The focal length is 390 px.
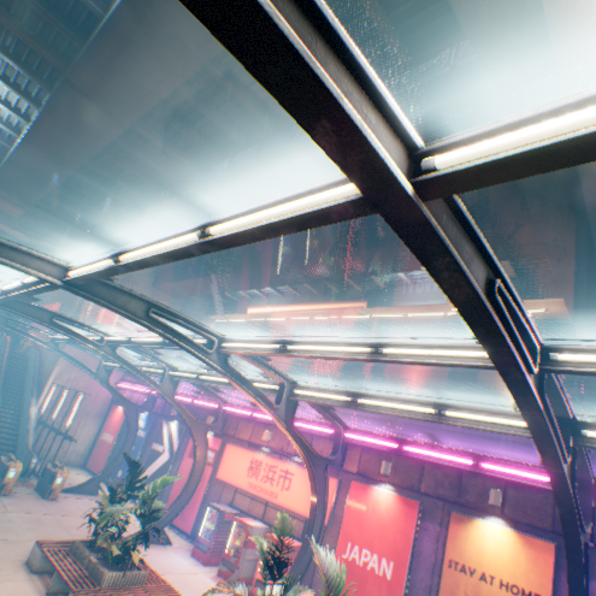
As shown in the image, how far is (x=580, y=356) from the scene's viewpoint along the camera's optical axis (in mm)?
4418

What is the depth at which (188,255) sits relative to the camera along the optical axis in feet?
15.1

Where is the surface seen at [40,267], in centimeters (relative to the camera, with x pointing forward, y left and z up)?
(728, 460, 50)

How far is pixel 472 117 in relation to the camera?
1156 centimetres

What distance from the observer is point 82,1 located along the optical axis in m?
12.1

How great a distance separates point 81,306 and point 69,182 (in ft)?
32.3

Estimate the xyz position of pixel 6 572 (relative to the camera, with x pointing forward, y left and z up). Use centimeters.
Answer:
(1012, 771, -732)

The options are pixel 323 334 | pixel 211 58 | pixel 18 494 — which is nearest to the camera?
pixel 211 58

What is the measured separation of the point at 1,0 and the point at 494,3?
1456cm

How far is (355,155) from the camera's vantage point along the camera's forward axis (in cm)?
225

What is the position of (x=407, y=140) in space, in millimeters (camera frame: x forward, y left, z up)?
(2496, -703, 986)

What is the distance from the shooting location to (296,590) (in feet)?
24.0

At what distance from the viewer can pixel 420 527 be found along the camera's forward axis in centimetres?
1086

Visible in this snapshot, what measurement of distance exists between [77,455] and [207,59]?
26.6 metres

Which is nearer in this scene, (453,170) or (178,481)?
(453,170)

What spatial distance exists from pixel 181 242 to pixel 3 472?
61.6ft

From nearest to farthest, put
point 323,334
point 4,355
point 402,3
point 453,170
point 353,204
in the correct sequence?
point 453,170 → point 353,204 → point 402,3 → point 4,355 → point 323,334

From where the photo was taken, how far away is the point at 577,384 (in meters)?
27.0

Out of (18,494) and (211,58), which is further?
(18,494)

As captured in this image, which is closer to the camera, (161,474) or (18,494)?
(18,494)

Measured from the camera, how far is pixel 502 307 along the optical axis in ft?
12.1

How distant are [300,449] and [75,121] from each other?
46.6 feet

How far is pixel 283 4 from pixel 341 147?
2.22ft
